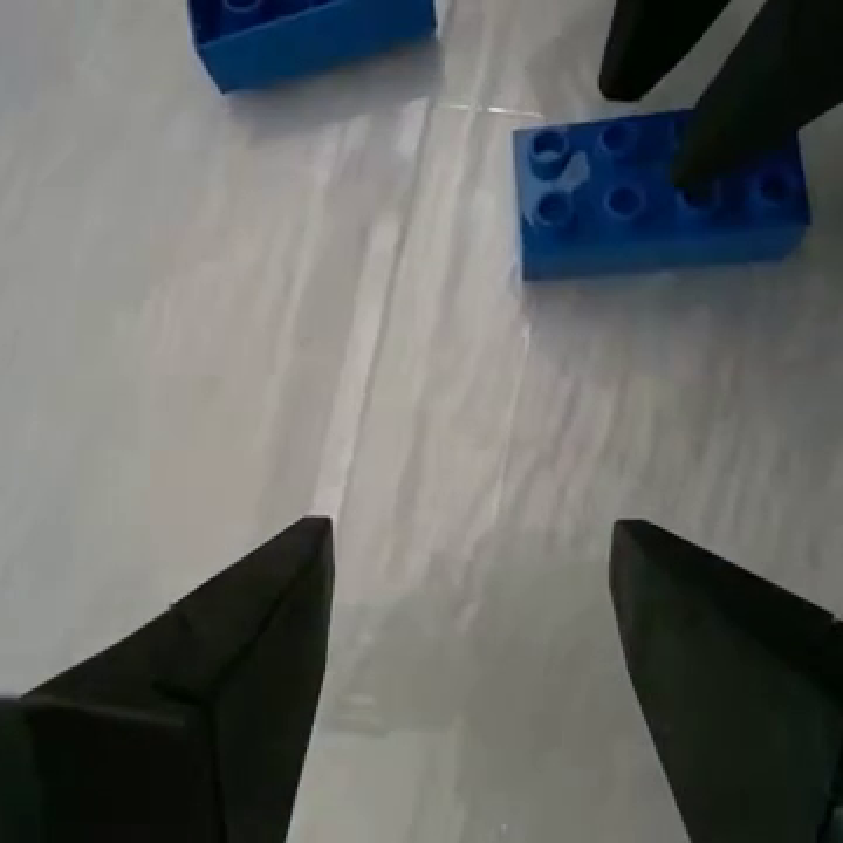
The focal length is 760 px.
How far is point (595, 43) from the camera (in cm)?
21.0
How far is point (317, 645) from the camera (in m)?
0.096
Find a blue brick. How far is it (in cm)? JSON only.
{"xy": [268, 43], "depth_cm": 20.5}
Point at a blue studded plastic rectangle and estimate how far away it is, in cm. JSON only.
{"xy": [612, 223], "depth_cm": 17.7}
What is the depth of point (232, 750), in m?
0.066
